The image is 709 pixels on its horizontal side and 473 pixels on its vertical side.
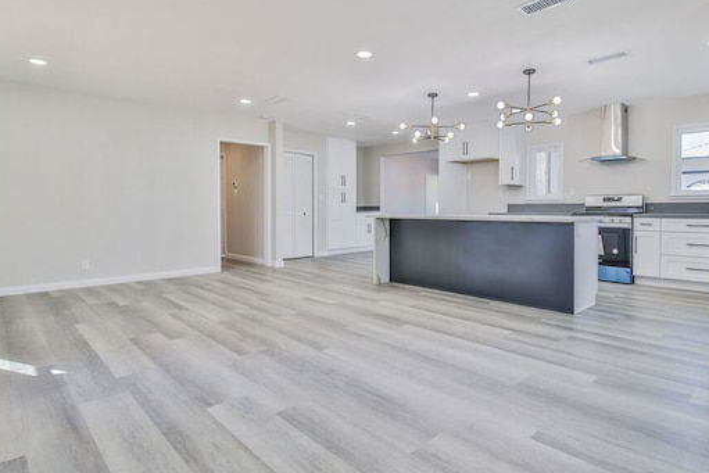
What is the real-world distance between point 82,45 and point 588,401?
484cm

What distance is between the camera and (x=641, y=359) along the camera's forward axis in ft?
8.59

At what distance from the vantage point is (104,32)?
11.8 feet

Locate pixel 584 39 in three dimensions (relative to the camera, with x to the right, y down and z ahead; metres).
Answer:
(2.03, -1.73, 3.40)

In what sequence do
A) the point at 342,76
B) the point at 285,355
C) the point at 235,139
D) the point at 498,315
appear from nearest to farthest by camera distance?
the point at 285,355 → the point at 498,315 → the point at 342,76 → the point at 235,139

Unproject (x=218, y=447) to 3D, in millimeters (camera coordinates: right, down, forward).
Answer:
(-573, 902, 1837)

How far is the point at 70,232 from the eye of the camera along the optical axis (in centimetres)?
551

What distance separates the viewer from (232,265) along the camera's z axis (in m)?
7.54

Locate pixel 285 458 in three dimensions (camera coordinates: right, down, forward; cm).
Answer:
(-28, 91, 173)

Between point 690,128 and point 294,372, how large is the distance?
5.90m

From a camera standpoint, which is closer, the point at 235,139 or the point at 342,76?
the point at 342,76

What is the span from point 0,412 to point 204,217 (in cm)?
453

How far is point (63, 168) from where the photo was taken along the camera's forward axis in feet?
17.8

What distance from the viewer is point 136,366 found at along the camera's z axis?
2.79 m

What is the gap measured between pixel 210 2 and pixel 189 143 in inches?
144

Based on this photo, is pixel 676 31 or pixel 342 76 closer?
pixel 676 31

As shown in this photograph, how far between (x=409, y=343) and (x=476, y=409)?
1.05 m

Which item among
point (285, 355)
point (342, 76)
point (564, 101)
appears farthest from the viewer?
point (564, 101)

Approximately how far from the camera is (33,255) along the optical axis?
5.32 meters

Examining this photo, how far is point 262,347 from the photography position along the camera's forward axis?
3091 millimetres

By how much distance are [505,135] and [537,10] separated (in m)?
3.85

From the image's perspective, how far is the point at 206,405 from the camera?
222 cm
